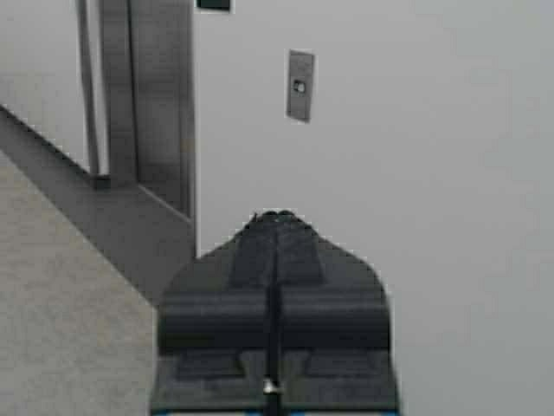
Where along the depth axis is the call button at pixel (300, 85), counting from the camera? Roughly 1.44 metres
Where along the depth axis is the elevator at pixel (147, 95), counting from the camera? Roughly 2.70 metres
Where along the depth axis is point (100, 134), counting from the camera? Roughly 2.96 metres
Where along the depth axis is point (18, 133), counting from the camera? Roughly 3.77 metres
Where along the depth axis is point (419, 248), counting from the camera? Roughly 1.25 metres
Where along the depth axis is point (65, 242), counting from the camera? Roughly 2.38 metres
